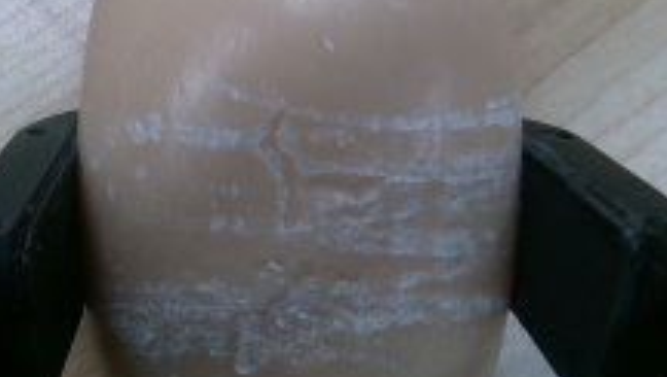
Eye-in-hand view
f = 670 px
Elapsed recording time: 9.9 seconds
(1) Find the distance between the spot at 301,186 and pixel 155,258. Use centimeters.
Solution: 1.9
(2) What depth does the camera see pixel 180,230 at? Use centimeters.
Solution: 7.7
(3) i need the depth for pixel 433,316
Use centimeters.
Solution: 8.5
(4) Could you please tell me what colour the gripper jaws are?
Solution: The gripper jaws are black.
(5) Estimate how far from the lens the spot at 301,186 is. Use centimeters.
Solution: 7.7
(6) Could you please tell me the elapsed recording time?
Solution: The elapsed recording time is 9.9 seconds.
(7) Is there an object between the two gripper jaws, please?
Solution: Yes, there is.
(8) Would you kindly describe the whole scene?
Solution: A smooth, brownish object with whitish scuffs and marks across its surface sits between two dark gripper jaws. Behind it is a pale surface with a wood-grain look.
